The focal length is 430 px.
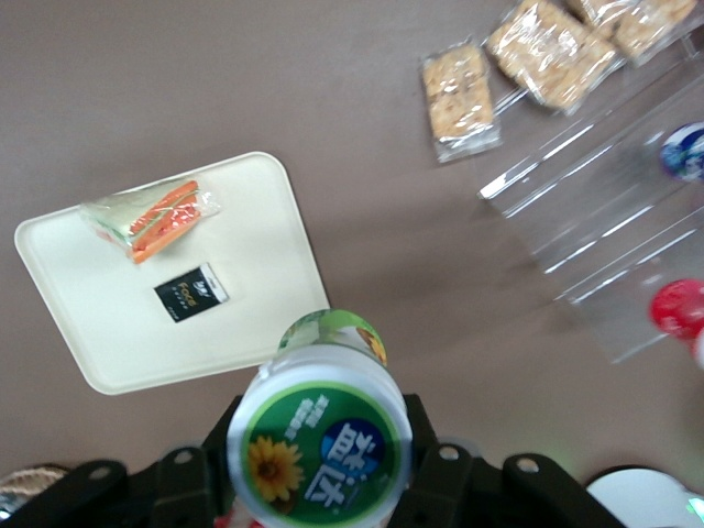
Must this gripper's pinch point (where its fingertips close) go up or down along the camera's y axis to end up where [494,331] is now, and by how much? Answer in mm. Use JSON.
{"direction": "down", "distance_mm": 32}

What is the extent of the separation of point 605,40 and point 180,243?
516mm

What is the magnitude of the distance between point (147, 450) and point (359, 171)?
53.4 cm

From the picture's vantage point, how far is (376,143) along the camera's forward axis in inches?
19.05

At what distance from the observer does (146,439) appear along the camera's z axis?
642 mm

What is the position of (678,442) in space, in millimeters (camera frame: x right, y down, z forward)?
(430, 239, 562)

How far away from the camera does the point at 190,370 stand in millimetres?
596

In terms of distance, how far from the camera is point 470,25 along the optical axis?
43.9cm

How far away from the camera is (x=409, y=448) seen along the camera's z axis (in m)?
0.119

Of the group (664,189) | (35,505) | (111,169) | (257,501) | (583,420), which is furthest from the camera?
(583,420)

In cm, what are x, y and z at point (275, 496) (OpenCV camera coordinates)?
(-2.3, 6.5, 11.9)

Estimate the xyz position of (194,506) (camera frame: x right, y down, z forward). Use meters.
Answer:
(-0.032, 0.048, 0.084)

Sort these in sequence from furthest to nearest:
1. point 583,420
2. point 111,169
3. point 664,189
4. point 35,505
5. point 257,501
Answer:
point 583,420, point 111,169, point 664,189, point 257,501, point 35,505

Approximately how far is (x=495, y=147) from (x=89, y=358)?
61.6 centimetres

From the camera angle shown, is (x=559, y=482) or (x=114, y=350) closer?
(x=559, y=482)

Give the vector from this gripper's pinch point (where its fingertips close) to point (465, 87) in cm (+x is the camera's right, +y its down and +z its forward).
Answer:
(11.9, -23.1, 26.8)

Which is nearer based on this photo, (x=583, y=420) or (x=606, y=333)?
(x=606, y=333)

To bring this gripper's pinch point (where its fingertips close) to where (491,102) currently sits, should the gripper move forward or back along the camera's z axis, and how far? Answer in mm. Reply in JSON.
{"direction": "forward", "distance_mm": 264}

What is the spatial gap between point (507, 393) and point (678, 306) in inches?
10.94

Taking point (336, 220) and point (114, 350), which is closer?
point (336, 220)

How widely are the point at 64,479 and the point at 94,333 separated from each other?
1.909 feet

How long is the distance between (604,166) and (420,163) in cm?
20.2

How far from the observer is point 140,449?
25.55 inches

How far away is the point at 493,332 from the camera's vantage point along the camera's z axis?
54.0cm

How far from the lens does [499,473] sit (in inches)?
4.09

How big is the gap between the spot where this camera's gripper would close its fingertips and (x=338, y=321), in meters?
0.038

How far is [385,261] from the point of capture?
20.66 inches
